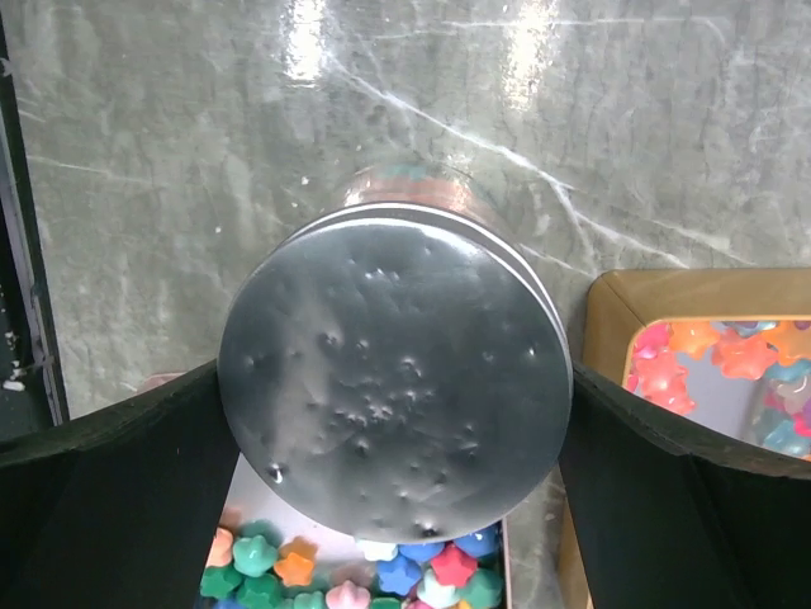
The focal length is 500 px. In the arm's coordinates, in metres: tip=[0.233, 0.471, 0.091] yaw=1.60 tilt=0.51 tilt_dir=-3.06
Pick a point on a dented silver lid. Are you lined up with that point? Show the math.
Dented silver lid: pixel (393, 381)
Spot straight below the gripper: (397, 364)
Gap right in the image ≈ 0.001 m
Gap up in the image ≈ 0.013 m, after correcting for the viewing angle (in raw pixels, the point is below the landing spot)
Image right, in the arm's axes = (cos(yaw), sin(yaw)) = (cos(1.60), sin(1.60)) = (-0.029, 1.000)
Image up, in the arm's axes = (-sin(yaw), cos(yaw)) = (-1.000, -0.029)
Move = gap right * image right + gap up * image up = 0.001 * (-0.029, 1.000) + 0.013 * (-1.000, -0.029) = (-0.013, 0.001) m
Target = tip + move = (0.233, 0.471) + (-0.013, 0.001) = (0.220, 0.472) m
Length of the move = sqrt((-0.013)^2 + 0.001^2) = 0.013 m
Lined up (within 0.02 m)? 0.013 < 0.02, so yes
